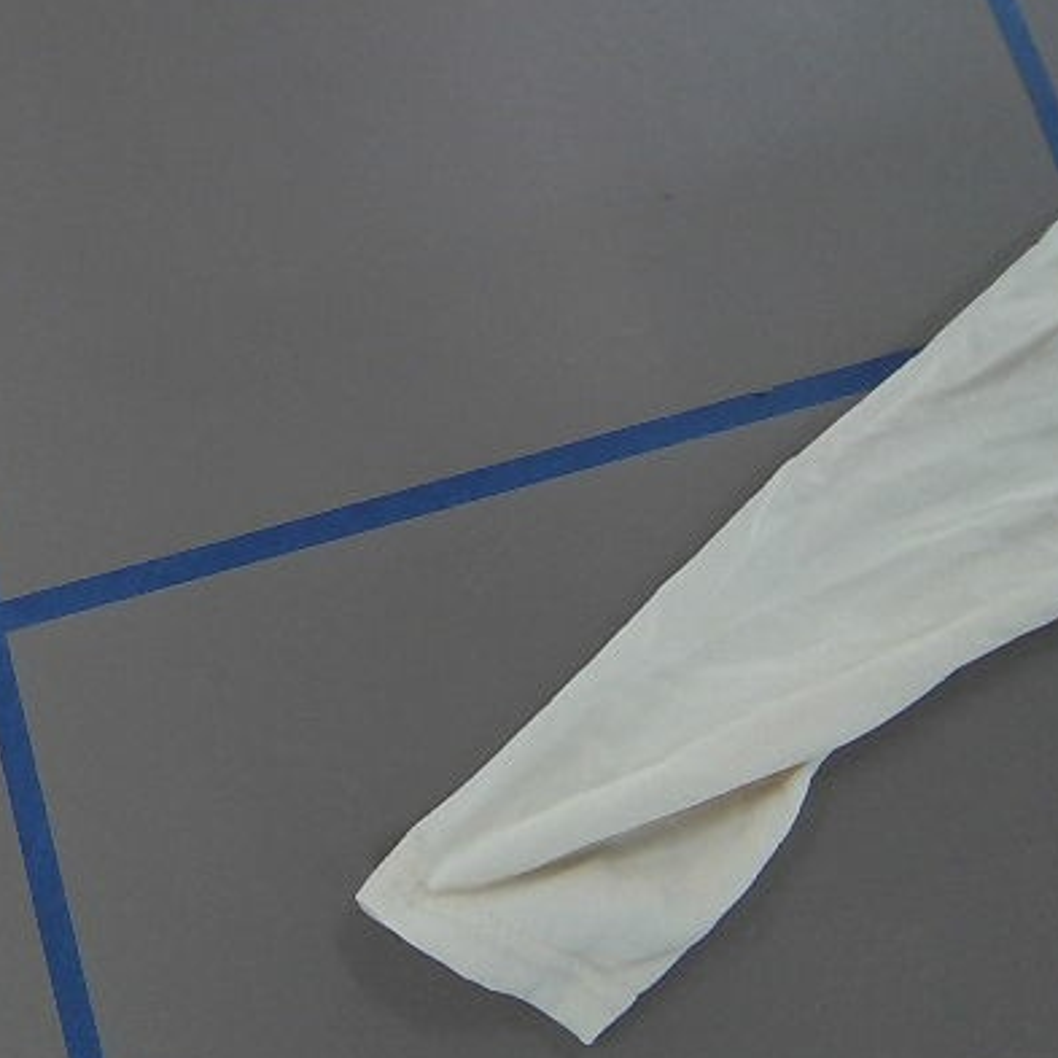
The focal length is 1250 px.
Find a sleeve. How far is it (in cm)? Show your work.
Position in the image: (1037, 459)
Endpoints: (776, 477), (950, 672)
Apparent size = sqrt((950 - 776)**2 + (672 - 477)**2) = 261 px
Physical size ~ 8.0 cm
Depth = focal length * physical size / apparent size = 1250 * 8.0 / 261 = 38.3 cm
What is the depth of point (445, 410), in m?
0.416
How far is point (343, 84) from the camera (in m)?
0.438
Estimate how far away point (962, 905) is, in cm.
38.8
